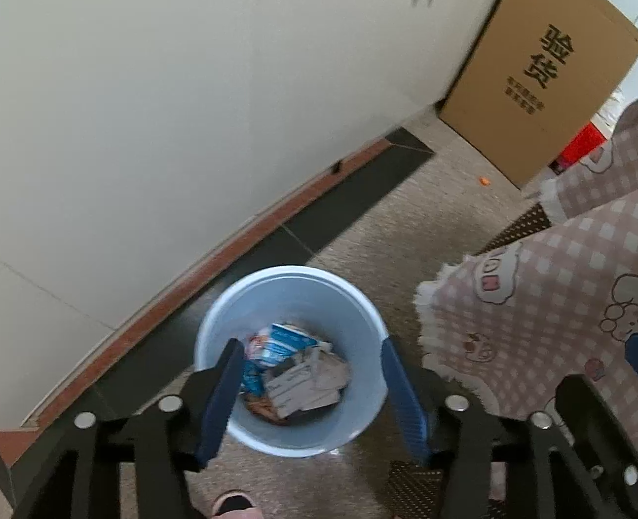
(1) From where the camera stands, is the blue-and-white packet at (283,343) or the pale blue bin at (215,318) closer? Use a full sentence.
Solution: Depth-wise, of the blue-and-white packet at (283,343) and the pale blue bin at (215,318), the nearer is the pale blue bin.
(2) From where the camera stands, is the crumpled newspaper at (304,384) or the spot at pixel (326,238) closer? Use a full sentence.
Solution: Depth-wise, of the crumpled newspaper at (304,384) and the spot at pixel (326,238), the nearer is the crumpled newspaper at (304,384).
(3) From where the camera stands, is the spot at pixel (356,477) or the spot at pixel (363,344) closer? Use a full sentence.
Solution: Depth-wise, of the spot at pixel (356,477) and the spot at pixel (363,344), the nearer is the spot at pixel (363,344).
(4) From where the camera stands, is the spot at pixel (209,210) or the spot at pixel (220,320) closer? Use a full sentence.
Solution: Depth-wise, of the spot at pixel (209,210) and the spot at pixel (220,320), the nearer is the spot at pixel (220,320).
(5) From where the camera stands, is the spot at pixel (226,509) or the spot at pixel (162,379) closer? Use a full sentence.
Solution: Depth-wise, of the spot at pixel (226,509) and the spot at pixel (162,379), the nearer is the spot at pixel (226,509).
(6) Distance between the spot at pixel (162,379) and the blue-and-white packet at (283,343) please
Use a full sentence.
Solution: The distance from the spot at pixel (162,379) to the blue-and-white packet at (283,343) is 0.277 m.
